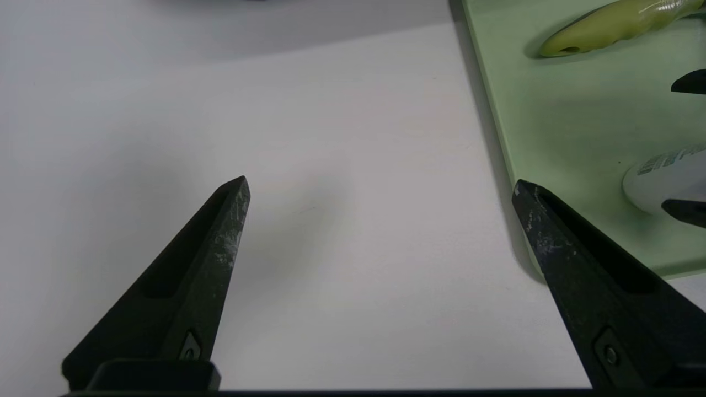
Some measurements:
Given 11 centimeters, is the barcode near x=648, y=166 nearer the camera than that? No
Guess how far the surface at x=257, y=358 is from the lens. Tell me briefly. Looks like 24.1 centimeters.
Estimate the camera's range to the yellow-green brush handle near x=611, y=24. Answer in a sentence. Its depth is about 25.5 centimeters.
depth from camera for the surface at x=438, y=122
Tell me briefly. Somewhere near 27.2 centimeters.
Calculate the distance from the yellow-green brush handle near x=611, y=24 to the barcode near x=648, y=166. Tell me briefly. Looks like 10.7 centimeters.
How far into the scene is the surface at x=305, y=320, counting from the camera? Tell me briefly. Depth: 24.6 centimeters.
How far off is the surface at x=261, y=60 from whoever took this picture? Tell me briefly. 28.2 centimeters or so.
